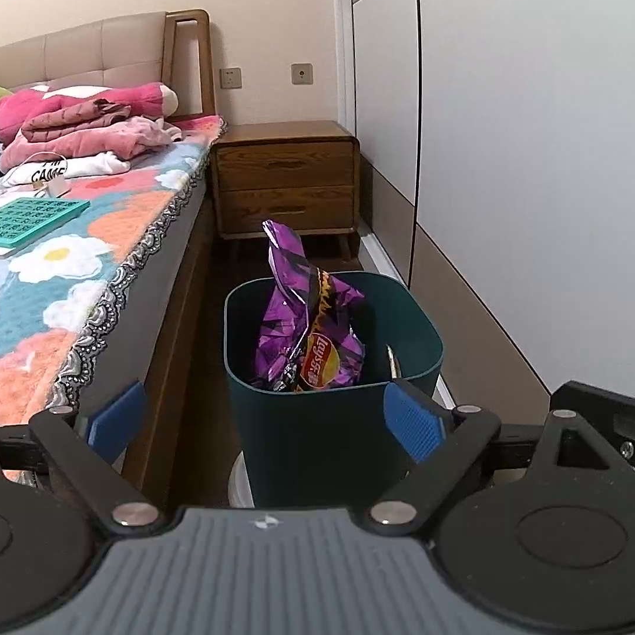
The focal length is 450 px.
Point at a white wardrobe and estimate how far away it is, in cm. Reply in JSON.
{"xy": [563, 122], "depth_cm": 40.5}
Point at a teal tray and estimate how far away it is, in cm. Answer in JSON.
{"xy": [19, 219], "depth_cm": 73.7}
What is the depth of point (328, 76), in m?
1.626
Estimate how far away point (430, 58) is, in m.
0.777
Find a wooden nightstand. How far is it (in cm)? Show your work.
Position in the image: (286, 181)
Endpoints: (213, 187), (358, 189)
Size in pixels = √((358 − 213)² + (189 − 187)²) = 145 px
Actual size ≈ 48.7 cm
Distance = focal length × actual size ÷ size in pixels = 450 × 48.7 ÷ 145 = 151.1 cm
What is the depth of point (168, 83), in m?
1.519
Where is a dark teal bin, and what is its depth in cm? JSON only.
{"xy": [328, 445], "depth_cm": 44.1}
